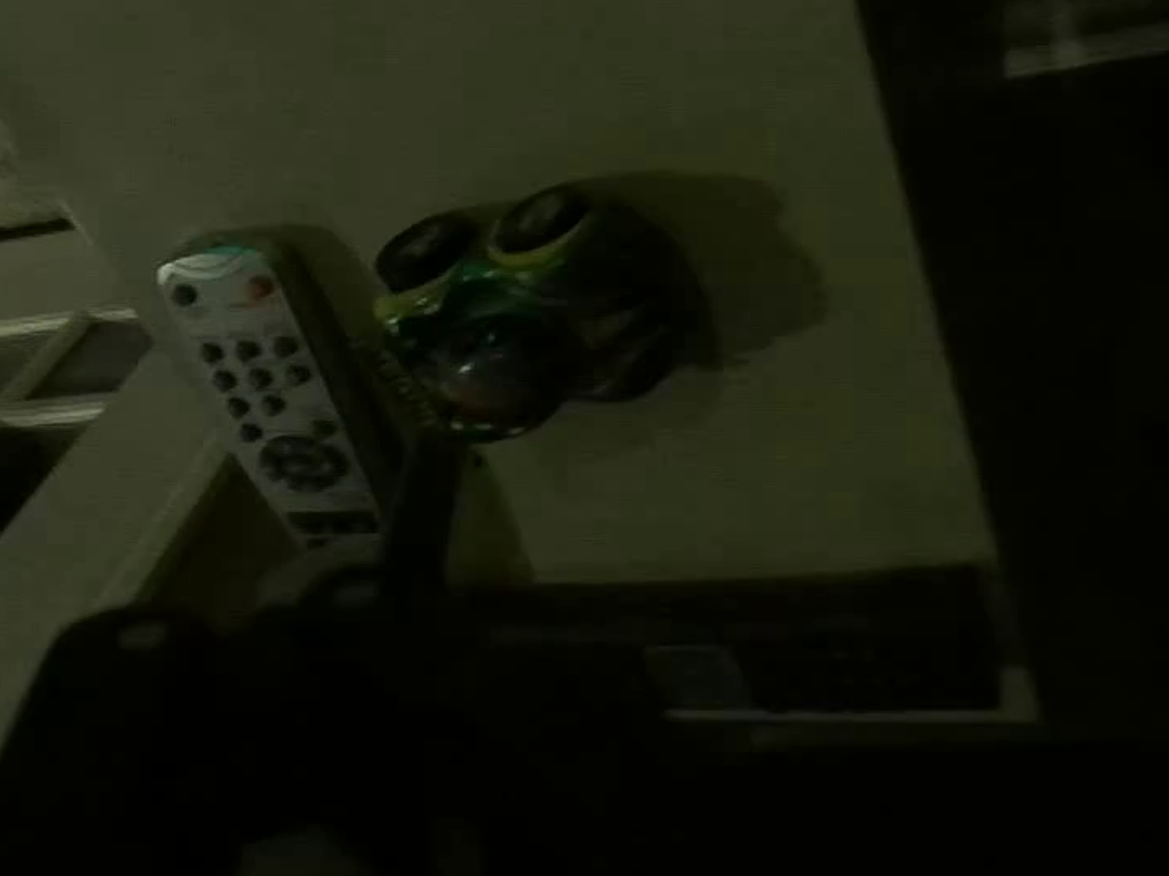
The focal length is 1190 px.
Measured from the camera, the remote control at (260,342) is thirty-seven centimetres away.
